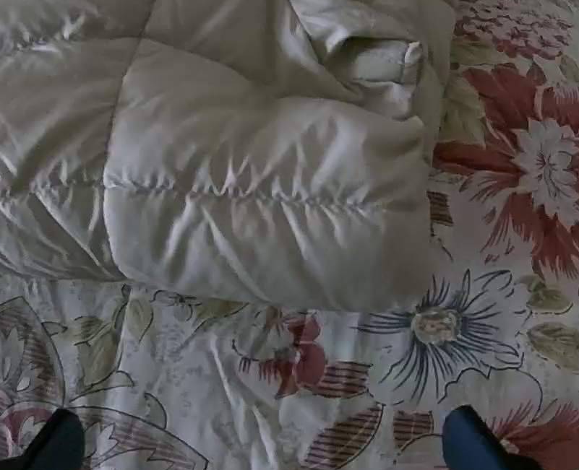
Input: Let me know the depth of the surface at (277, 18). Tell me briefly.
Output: Approximately 121 millimetres.
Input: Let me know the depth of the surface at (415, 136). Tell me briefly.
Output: Approximately 111 millimetres.
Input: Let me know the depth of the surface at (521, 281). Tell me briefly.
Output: Approximately 153 millimetres.
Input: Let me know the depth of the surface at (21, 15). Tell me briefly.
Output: Approximately 102 millimetres.
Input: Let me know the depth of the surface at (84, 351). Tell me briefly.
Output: Approximately 156 millimetres.
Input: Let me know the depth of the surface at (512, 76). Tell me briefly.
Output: Approximately 194 millimetres.
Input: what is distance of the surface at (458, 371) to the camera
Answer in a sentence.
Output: It's 142 millimetres away.
